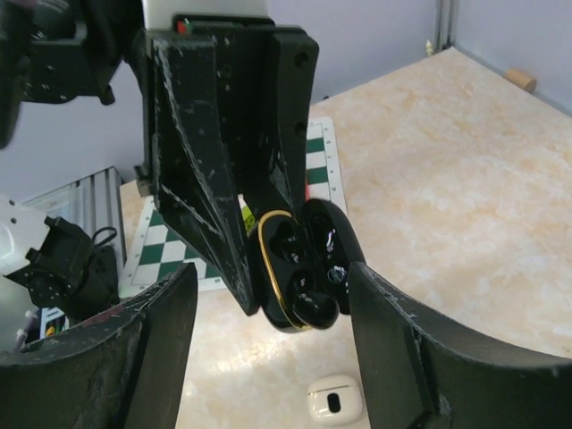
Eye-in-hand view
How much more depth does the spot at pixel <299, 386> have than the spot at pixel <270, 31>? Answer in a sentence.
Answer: Depth difference is 9.6 inches.
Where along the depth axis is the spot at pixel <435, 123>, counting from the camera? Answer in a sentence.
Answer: It's roughly 25.1 inches from the lens.
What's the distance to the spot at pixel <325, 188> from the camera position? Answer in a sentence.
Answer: It's about 23.5 inches away.
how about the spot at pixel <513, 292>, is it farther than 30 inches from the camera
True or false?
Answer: False.
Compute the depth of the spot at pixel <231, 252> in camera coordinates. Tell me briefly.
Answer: Somewhere near 6.9 inches.
